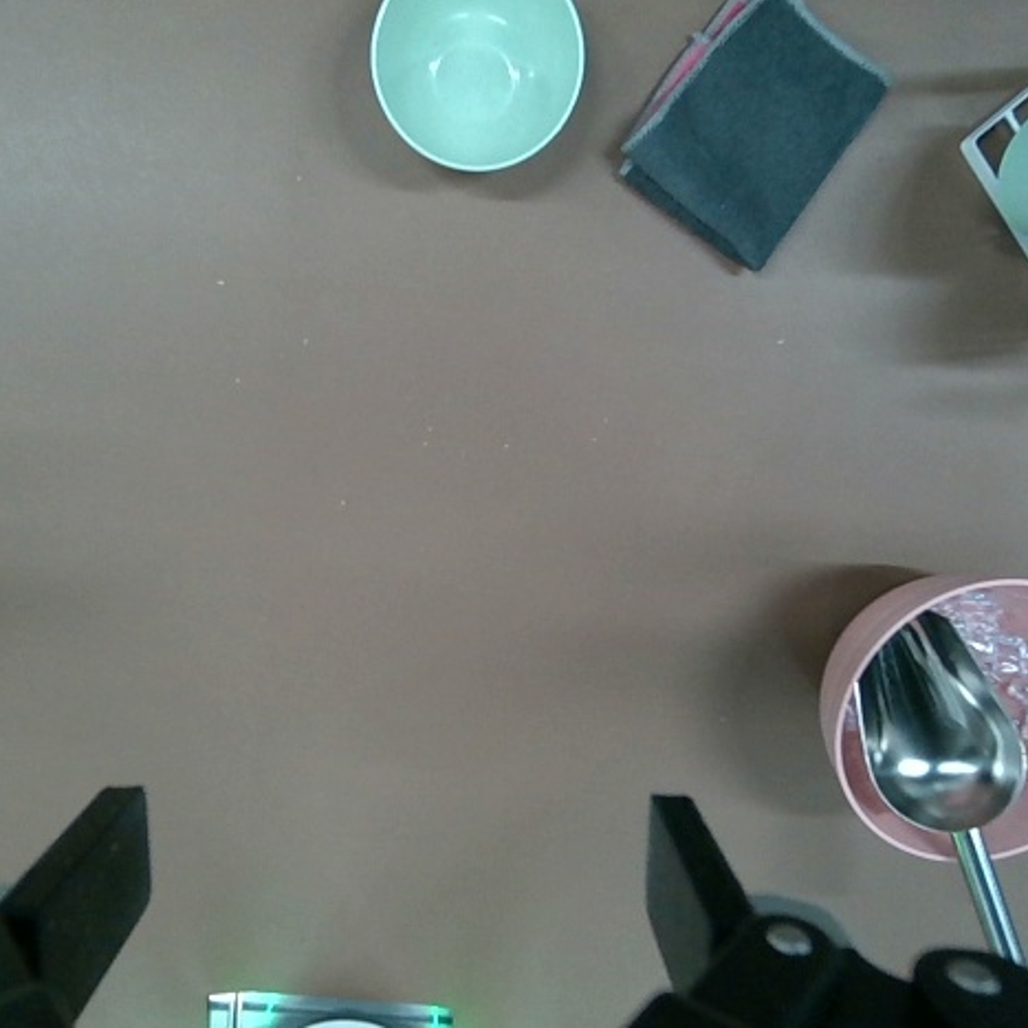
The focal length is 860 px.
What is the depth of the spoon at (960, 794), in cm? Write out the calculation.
Physical size ≈ 8.4 cm
Opposite edges: (916, 824), (1025, 753)
Size in pixels = √((1025 − 916)² + (824 − 753)²) = 130 px
Distance from the camera = focal length × physical size / size in pixels = 860 × 8.4 / 130 = 55.6 cm
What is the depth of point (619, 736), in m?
0.63
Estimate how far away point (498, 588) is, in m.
0.60
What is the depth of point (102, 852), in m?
0.13
